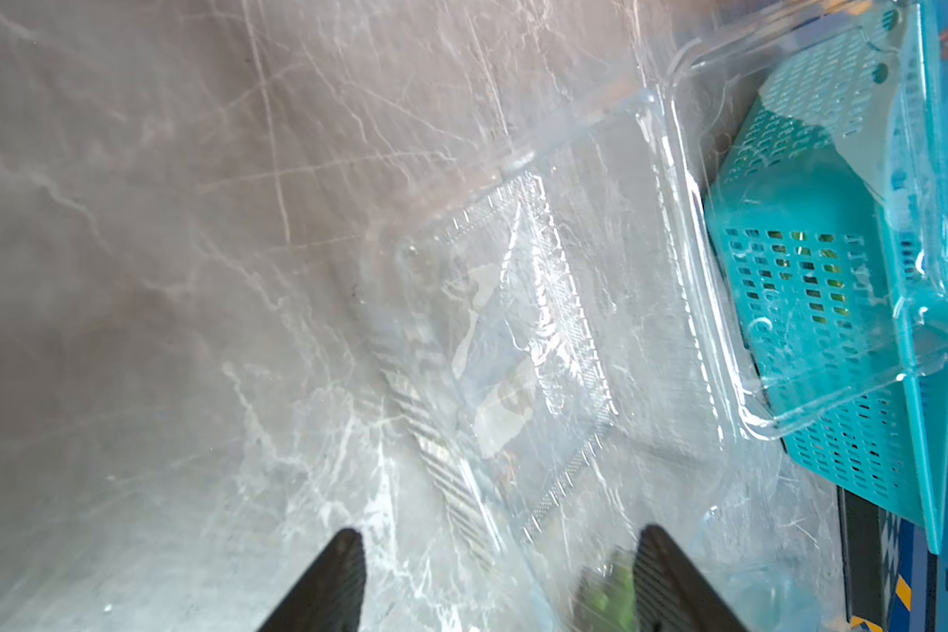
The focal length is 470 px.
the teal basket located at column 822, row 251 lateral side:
Right.
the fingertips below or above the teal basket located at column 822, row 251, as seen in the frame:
Below.
